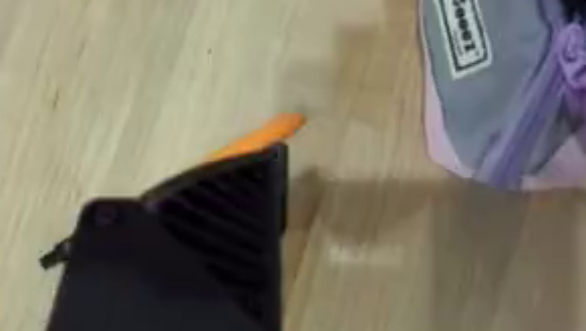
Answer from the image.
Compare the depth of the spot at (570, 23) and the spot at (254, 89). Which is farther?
the spot at (254, 89)
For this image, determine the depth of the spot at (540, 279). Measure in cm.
33.4 cm
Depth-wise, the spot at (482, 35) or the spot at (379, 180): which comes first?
the spot at (482, 35)
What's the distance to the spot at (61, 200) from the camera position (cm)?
36.9 cm
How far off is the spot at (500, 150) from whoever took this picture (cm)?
29.3 cm
